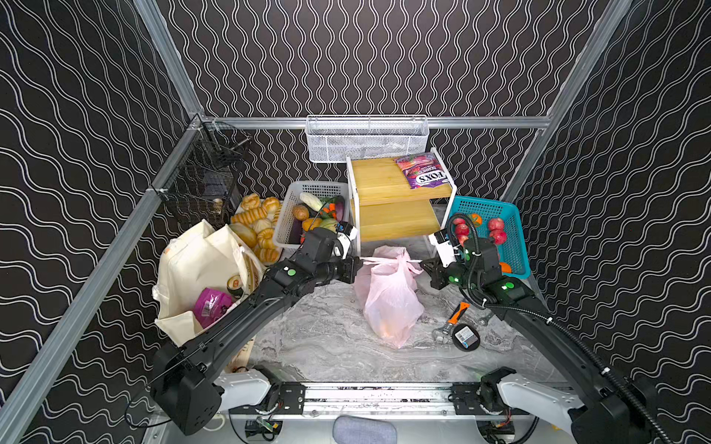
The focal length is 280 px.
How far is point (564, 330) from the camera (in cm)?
47.9
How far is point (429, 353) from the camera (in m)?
0.843
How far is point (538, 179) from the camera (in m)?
1.035
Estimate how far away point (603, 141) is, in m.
0.753
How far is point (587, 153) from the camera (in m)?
0.801
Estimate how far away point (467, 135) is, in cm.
101.7
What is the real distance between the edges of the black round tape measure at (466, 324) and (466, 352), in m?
0.080
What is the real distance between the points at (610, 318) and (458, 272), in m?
0.430
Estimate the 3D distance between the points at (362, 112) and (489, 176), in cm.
59.3
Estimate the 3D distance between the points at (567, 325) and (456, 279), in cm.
51.6
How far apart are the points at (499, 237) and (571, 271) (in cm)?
25.4
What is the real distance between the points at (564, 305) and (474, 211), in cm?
44.8
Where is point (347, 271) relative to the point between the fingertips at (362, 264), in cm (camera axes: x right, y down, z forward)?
-3.8, 0.6, -9.8
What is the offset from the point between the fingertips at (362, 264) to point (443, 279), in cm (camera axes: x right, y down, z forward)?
20.4, 3.2, -6.6
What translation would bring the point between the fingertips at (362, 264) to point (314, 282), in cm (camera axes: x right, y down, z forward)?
-10.3, 1.6, -19.2
